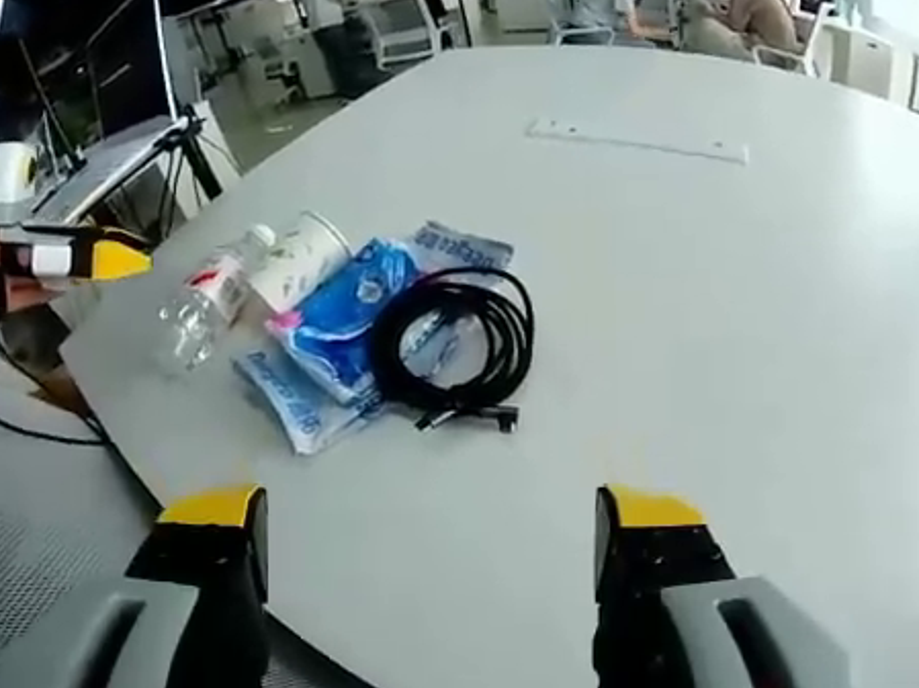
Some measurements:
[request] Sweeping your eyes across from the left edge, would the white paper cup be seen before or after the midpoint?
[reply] before
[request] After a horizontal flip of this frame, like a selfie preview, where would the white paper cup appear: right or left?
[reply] right
